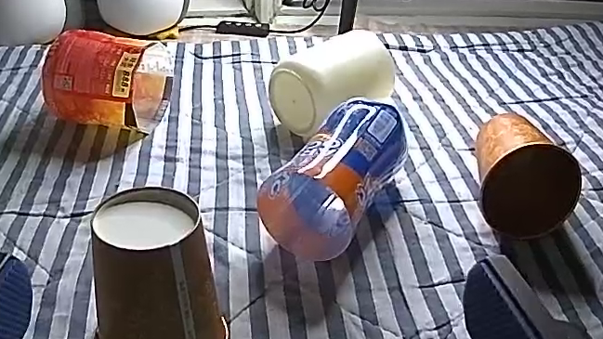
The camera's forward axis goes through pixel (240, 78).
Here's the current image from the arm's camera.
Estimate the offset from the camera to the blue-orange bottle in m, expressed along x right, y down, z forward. (0.053, 0.051, 0.334)
